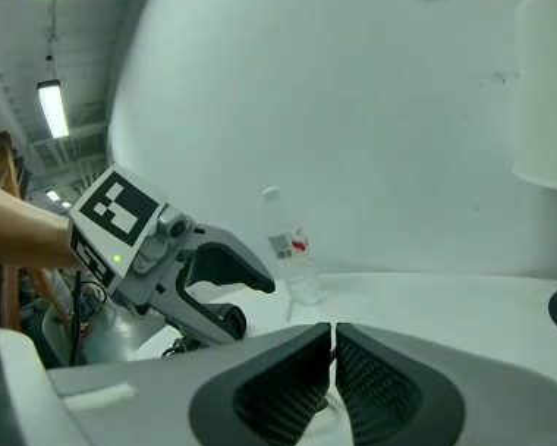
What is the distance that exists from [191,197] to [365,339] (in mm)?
1003

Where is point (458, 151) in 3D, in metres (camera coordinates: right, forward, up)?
(0.257, 0.245, 0.107)

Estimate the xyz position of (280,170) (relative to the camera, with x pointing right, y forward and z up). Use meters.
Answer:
(0.003, 0.527, 0.124)

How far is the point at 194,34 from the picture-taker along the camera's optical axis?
1.991ft

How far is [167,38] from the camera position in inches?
29.39

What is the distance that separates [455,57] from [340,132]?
22.8 centimetres

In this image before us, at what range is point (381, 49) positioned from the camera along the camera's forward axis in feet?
0.880

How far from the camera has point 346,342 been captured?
93mm

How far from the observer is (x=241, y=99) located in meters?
0.540

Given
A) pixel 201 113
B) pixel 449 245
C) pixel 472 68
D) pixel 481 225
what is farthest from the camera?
pixel 201 113

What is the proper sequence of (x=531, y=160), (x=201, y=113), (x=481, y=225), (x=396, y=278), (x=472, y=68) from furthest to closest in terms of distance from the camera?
(x=201, y=113), (x=396, y=278), (x=481, y=225), (x=472, y=68), (x=531, y=160)

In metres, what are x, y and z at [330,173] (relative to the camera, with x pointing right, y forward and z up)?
(0.102, 0.429, 0.099)

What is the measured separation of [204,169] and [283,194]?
1.308 feet

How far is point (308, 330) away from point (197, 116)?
0.810m

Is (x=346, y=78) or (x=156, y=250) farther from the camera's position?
(x=346, y=78)

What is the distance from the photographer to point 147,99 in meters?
1.070

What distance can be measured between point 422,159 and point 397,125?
0.069 meters

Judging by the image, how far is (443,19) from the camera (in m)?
0.186

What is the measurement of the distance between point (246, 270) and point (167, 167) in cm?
103.8

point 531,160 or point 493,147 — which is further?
point 493,147

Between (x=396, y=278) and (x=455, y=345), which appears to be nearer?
(x=455, y=345)

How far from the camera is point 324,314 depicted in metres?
0.366

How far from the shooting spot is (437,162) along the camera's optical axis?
0.274 metres
